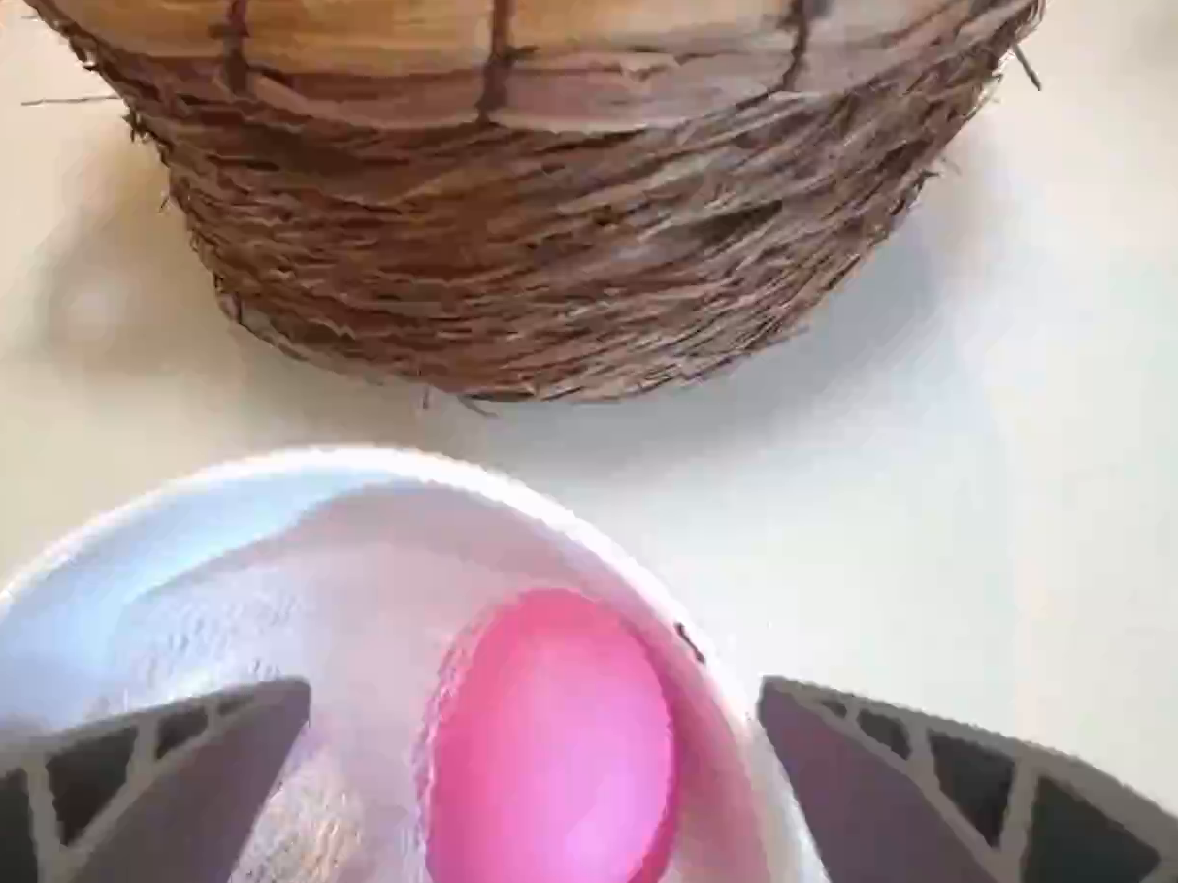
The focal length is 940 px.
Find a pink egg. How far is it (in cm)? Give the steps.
Pixel: (553, 773)
Edge pixels: (426, 763), (682, 777)
Apparent size = sqrt((682 - 426)^2 + (777 - 763)^2) = 256 px
True size ≈ 3.6 cm
Depth = focal length * true size / apparent size = 940 * 3.6 / 256 = 13.2 cm
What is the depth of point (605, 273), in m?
0.169
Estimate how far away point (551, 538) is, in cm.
15.0
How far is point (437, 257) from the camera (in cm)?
16.7
